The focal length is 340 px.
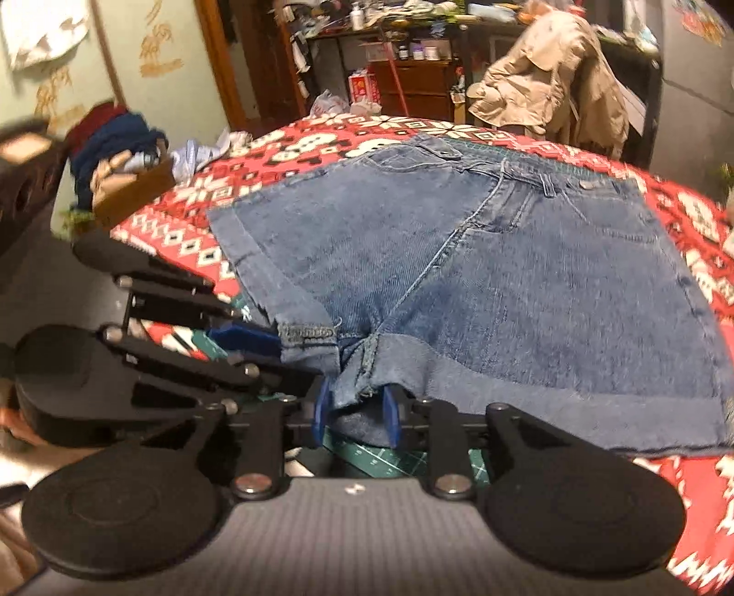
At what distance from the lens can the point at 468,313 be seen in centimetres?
21.2

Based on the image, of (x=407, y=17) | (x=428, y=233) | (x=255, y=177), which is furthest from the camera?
(x=407, y=17)

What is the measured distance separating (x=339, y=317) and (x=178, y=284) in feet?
0.351

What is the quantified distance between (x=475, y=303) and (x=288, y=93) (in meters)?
2.531

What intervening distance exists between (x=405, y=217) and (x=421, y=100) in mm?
1785

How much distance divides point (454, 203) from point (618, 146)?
5.155 ft

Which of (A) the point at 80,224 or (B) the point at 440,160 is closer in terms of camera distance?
(B) the point at 440,160

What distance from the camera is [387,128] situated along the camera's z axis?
0.543 meters

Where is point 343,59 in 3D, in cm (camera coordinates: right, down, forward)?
(-8.6, -185.5, 212.7)

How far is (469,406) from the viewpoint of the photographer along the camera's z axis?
16.3 cm

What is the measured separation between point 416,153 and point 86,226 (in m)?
1.387

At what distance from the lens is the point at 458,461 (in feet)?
0.203

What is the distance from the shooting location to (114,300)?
126 mm

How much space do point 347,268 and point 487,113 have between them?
996 millimetres

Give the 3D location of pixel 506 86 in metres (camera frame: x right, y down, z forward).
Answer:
(0.511, -0.725, 0.895)

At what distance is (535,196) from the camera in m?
0.298

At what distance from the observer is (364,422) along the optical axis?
169 mm

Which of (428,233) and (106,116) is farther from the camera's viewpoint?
(106,116)

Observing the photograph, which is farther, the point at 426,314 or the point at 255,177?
the point at 255,177

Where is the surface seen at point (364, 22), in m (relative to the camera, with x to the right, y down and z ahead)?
(0.060, -1.697, 1.546)

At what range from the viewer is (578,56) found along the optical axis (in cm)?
61.8

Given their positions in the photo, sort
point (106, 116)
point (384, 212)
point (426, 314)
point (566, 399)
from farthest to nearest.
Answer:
point (106, 116) > point (384, 212) > point (426, 314) > point (566, 399)

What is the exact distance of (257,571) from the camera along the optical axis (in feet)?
0.113
